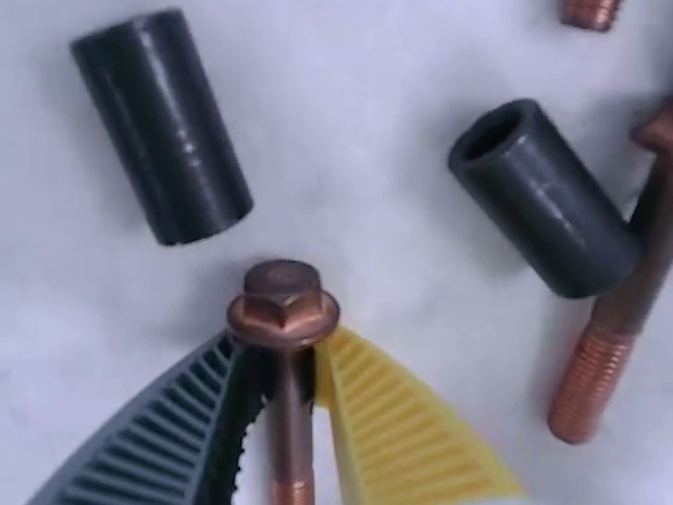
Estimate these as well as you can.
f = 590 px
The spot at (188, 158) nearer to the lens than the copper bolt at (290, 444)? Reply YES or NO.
YES.
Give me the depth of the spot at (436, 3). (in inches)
4.1 in.
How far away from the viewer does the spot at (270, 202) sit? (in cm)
11.7 cm.
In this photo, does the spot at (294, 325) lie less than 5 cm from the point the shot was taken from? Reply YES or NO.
NO.
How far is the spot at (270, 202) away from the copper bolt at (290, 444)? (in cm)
5.0 cm.
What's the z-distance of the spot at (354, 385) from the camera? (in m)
0.106 m.
